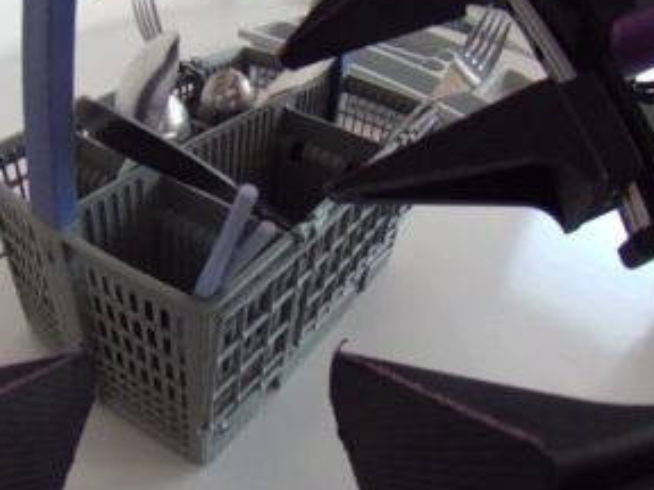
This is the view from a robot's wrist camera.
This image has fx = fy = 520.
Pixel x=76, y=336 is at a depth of 20.3 cm.
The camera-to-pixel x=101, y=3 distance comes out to 72.7 cm.
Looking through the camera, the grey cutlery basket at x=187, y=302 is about 15.5 cm away.
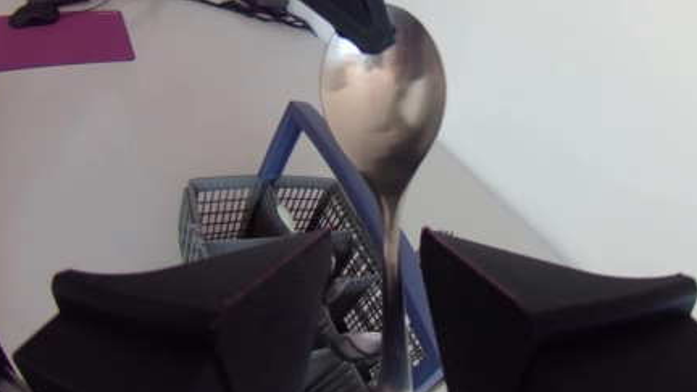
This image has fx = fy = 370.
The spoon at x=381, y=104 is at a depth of 11.5 cm.
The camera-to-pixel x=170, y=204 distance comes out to 40.1 cm.
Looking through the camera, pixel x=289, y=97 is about 68.8 cm away.
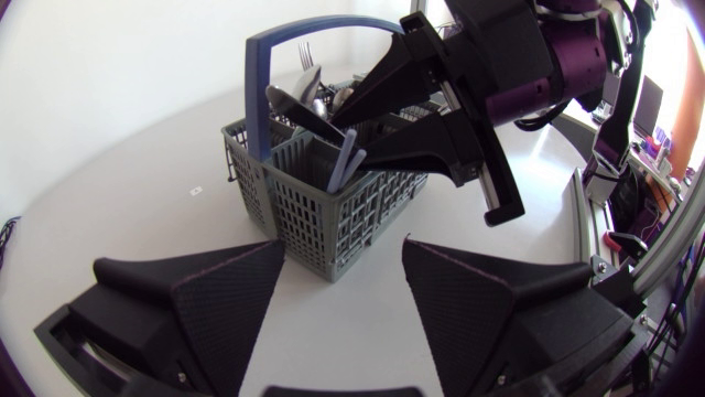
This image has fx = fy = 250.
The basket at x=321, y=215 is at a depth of 16.8 cm.
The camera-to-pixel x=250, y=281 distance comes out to 7.4 cm.
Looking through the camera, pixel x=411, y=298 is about 21.5 cm away.
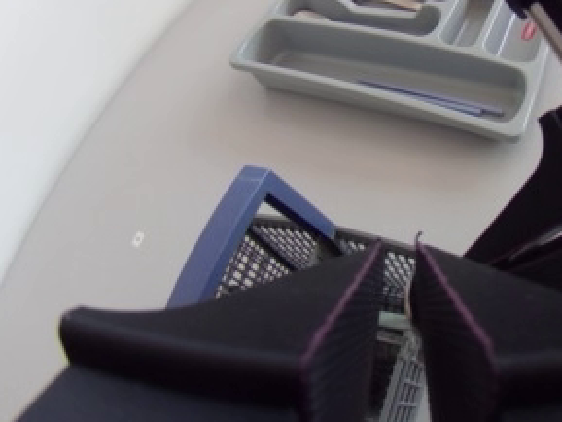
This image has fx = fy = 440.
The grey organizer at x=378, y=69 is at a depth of 49.4 cm.
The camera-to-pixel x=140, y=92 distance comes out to 69.8 cm.
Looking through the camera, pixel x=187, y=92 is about 63.8 cm away.
